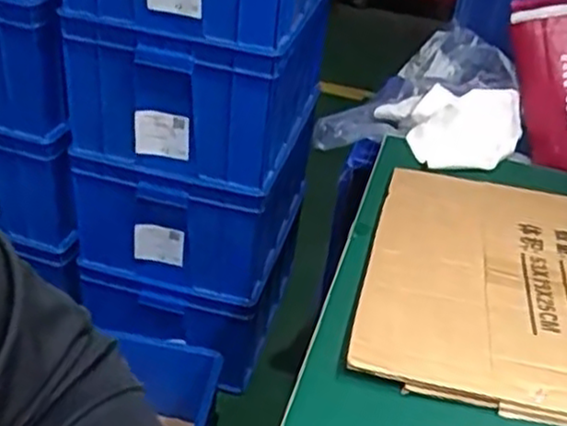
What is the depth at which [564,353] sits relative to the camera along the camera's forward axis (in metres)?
0.69

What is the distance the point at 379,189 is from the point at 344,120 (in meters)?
0.25

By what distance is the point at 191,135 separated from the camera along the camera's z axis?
1355mm

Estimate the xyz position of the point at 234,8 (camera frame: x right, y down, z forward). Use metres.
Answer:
(-0.082, -0.338, 1.209)

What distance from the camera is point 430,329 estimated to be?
71.9 cm

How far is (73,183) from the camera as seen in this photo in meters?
1.49

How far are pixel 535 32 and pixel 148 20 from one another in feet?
2.07

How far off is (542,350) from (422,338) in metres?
0.12

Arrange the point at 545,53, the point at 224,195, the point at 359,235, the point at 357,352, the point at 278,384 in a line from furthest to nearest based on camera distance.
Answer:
the point at 278,384, the point at 224,195, the point at 545,53, the point at 359,235, the point at 357,352

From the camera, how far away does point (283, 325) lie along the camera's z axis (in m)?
2.04

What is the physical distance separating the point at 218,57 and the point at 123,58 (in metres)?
0.19

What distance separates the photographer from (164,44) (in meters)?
1.27

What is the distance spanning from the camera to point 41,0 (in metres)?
1.31

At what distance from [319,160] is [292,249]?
273mm

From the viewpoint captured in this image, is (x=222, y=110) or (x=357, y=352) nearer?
(x=357, y=352)

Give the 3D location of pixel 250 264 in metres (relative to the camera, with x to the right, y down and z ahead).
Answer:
(-0.068, 0.106, 1.513)

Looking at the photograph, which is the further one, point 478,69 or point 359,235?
point 478,69

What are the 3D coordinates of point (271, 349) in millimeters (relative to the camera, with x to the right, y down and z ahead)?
(-32, 377, 2008)

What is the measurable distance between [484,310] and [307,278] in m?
1.35

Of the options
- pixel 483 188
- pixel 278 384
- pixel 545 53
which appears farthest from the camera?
pixel 278 384

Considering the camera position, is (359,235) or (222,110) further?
(222,110)

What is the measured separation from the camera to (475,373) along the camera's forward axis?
669 millimetres

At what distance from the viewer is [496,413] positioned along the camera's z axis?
64.6cm
